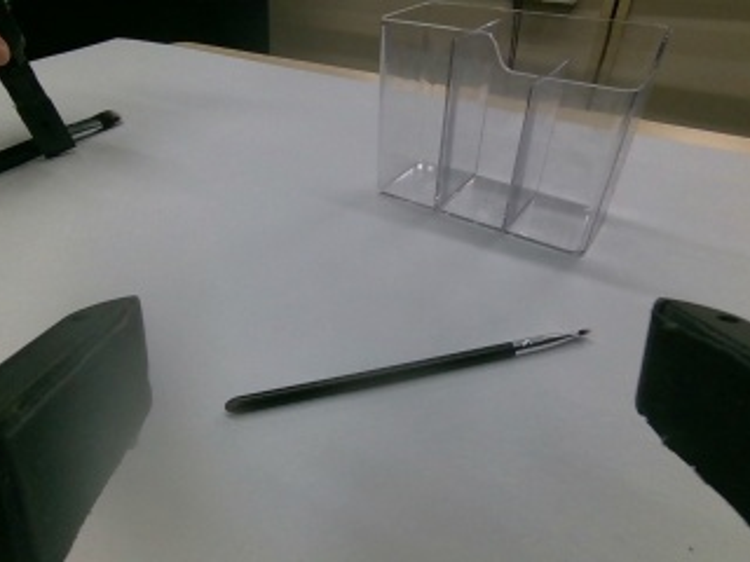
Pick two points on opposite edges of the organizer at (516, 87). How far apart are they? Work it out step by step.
True span ≈ 12.6 cm
Edge pixels: (379, 113), (629, 141)
Span in the image = √((629 - 379)² + (141 - 113)²) = 252 px
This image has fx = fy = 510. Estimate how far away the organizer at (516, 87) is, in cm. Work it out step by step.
Distance = focal length × true span / span in the image = 510 × 12.6 / 252 = 25.5 cm
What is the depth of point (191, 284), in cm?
25.0
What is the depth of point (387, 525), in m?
0.15
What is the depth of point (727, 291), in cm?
23.7
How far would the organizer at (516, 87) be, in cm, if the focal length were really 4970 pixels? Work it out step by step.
Distance = focal length × true span / span in the image = 4970 × 12.6 / 252 = 248.5 cm
